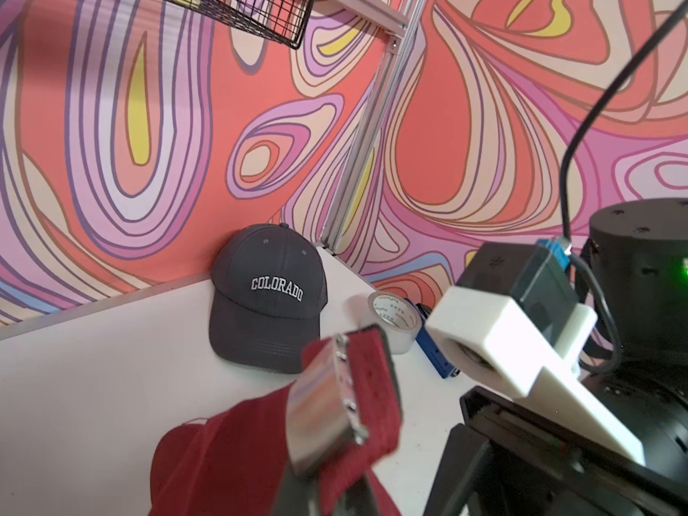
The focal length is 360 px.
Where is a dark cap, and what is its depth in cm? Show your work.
Pixel: (269, 271)
Endpoints: (253, 365), (281, 224)
Size in the image = sqrt((281 - 253)^2 + (365 - 224)^2) = 144 px
Physical size ≈ 20.5 cm
Depth = focal length * physical size / size in the image = 360 * 20.5 / 144 = 51.2 cm
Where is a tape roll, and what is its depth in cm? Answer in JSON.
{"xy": [391, 312], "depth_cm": 63.3}
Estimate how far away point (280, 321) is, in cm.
52.4
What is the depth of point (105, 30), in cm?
38.3
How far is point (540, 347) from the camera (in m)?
0.127
